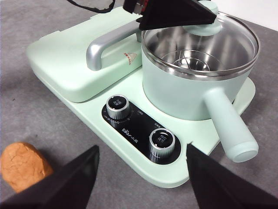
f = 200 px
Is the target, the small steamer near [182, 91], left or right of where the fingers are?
Looks like right.
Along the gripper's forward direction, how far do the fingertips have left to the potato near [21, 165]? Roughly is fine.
11 cm more.
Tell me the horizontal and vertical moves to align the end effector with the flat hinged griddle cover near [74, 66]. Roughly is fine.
Just 11 cm left and 1 cm up.
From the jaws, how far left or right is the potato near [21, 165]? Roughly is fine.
It comes to 16 cm left.
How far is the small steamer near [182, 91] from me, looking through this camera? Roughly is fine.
25 cm, roughly.
